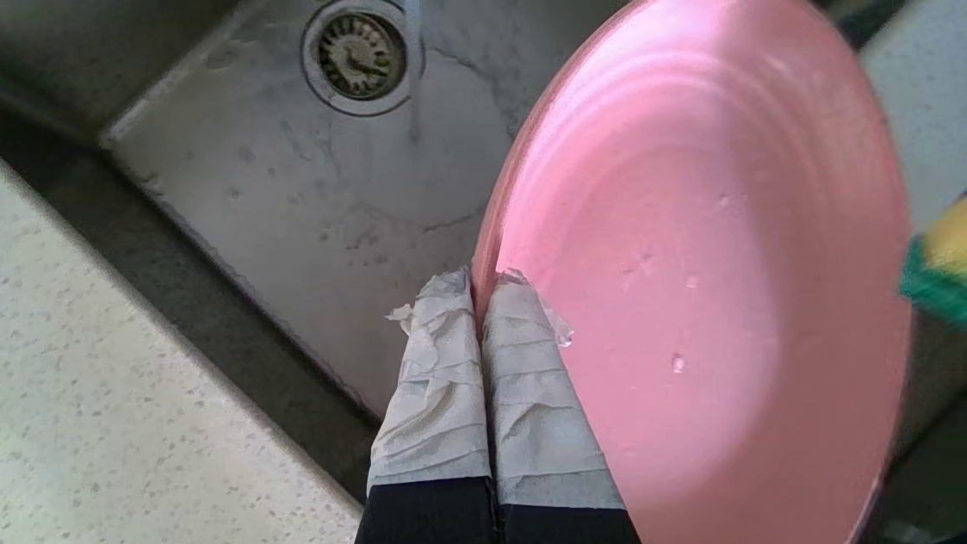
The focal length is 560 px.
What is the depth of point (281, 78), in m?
0.564
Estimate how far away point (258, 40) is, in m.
0.562
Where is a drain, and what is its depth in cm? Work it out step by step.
Position in the image: (352, 41)
Edges: (301, 58), (406, 58)
Apparent size = 406 - 301 = 105 px
True size: about 10.8 cm
Depth = focal length * true size / apparent size = 560 * 10.8 / 105 = 57.6 cm
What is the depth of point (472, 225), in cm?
57.4
